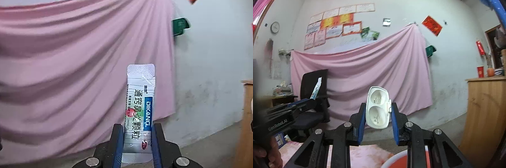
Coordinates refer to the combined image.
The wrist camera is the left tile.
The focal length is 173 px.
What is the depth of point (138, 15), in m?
1.152
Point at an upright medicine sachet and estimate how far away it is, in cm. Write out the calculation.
Pixel: (140, 109)
Edge pixels: (136, 162), (141, 64)
Size in pixels = √((141 − 136)² + (162 − 64)²) = 98 px
Actual size ≈ 7.5 cm
Distance = focal length × actual size / size in pixels = 173 × 7.5 / 98 = 13.2 cm
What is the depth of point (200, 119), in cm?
160.9
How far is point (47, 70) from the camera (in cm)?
88.6
